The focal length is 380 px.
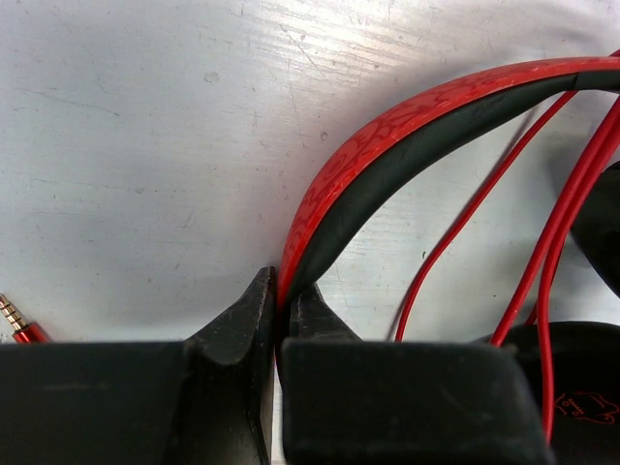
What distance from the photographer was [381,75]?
126mm

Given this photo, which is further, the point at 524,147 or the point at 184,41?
the point at 524,147

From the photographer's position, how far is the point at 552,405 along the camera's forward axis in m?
0.157

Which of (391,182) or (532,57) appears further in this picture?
(532,57)

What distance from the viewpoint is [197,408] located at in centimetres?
4.6

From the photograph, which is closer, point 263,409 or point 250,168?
point 263,409

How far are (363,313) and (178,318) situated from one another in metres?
0.078

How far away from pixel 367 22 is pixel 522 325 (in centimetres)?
15.3

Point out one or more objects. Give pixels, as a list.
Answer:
- thin red cable (462, 220)

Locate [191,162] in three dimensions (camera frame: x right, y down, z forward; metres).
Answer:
(-0.037, -0.024, 0.125)

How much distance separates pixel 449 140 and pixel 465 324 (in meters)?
0.114

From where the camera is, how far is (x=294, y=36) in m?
0.115

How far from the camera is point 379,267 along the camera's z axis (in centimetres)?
15.9

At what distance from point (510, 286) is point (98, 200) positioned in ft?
0.586

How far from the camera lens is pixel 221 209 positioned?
0.134 meters

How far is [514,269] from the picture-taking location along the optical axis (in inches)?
6.93

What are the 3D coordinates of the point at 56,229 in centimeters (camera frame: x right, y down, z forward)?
(-8.1, -0.2, 12.4)

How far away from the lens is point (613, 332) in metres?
0.163
